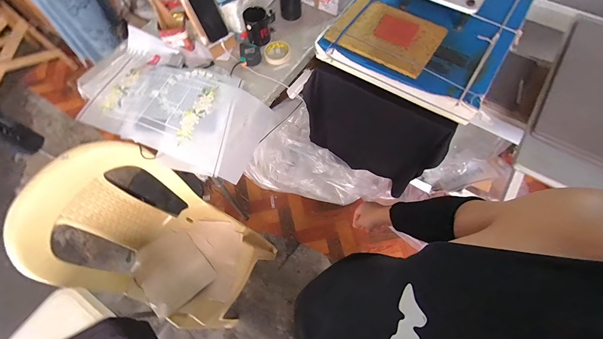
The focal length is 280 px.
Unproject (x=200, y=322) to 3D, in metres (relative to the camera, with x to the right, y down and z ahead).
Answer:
(-0.349, 0.532, 0.965)

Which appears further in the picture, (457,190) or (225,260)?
(457,190)

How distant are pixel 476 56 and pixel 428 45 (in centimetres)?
12.6

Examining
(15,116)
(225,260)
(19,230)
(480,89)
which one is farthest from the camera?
(15,116)

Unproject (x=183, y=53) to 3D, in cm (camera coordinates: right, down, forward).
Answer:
(-43.4, -42.7, 102.5)

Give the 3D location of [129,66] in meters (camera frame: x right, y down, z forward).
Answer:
(-0.631, -0.379, 1.019)

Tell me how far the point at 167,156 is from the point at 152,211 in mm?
338

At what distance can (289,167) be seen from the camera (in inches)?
49.23

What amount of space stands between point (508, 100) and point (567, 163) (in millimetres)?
294

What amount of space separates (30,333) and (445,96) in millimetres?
1124

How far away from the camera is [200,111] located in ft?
2.856

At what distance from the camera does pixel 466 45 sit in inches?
27.99

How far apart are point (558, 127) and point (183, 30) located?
1710mm

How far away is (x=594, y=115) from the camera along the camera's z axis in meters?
1.191

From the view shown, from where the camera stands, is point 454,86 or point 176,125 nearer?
point 454,86

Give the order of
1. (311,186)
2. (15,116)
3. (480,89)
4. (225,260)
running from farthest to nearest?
(15,116) > (311,186) > (225,260) > (480,89)

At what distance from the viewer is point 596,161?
642 millimetres

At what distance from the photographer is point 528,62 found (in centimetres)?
87.8

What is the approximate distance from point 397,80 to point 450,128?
0.183m

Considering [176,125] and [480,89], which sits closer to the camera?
[480,89]

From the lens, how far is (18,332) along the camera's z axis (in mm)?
681

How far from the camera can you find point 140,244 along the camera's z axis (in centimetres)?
104.9

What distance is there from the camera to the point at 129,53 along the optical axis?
1042 mm
